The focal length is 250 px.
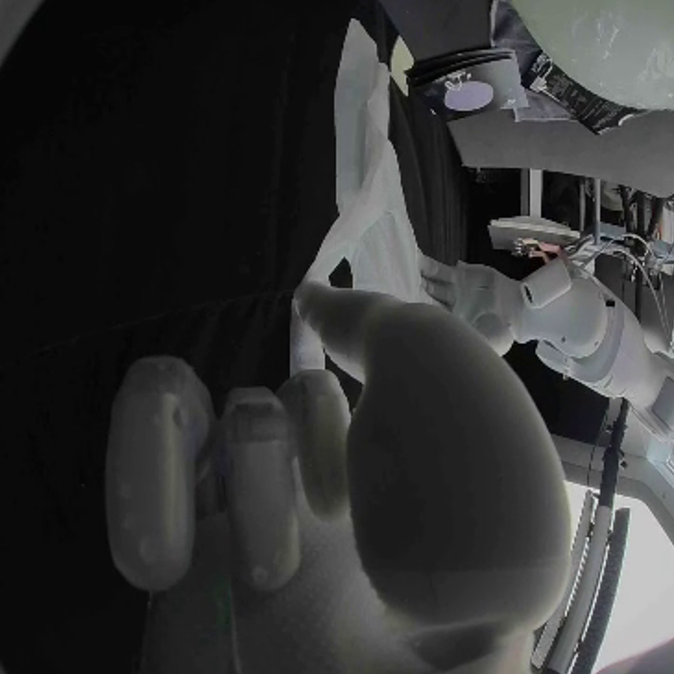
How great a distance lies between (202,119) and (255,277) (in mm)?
264

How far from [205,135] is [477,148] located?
2.014 ft

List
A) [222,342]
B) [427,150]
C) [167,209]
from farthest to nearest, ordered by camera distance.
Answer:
[427,150] > [222,342] > [167,209]

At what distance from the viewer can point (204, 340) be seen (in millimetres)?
422

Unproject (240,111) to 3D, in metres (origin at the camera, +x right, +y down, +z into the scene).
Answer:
(-0.183, -0.339, 0.382)

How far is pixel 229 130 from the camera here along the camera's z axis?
0.376 metres

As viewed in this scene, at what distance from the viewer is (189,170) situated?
0.342 meters

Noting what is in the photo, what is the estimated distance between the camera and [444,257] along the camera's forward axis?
174.9 cm

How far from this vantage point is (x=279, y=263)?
0.537 m

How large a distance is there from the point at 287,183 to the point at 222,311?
259mm

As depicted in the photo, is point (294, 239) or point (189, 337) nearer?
point (189, 337)

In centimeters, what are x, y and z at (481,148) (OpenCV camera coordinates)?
(35.7, -39.8, 50.7)

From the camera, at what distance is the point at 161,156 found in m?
0.300

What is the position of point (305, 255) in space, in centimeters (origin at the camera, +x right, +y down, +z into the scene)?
(-7.7, -15.9, 59.7)

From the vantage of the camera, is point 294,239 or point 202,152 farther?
point 294,239

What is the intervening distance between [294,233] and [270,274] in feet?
0.323

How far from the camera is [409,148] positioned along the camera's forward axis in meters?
1.101

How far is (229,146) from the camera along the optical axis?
0.386 metres

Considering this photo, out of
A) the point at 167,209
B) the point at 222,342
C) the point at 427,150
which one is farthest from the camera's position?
the point at 427,150

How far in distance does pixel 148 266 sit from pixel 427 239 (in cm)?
139.6

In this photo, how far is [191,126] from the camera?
0.322 metres

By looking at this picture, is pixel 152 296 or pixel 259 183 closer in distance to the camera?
pixel 152 296

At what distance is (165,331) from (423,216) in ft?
4.365
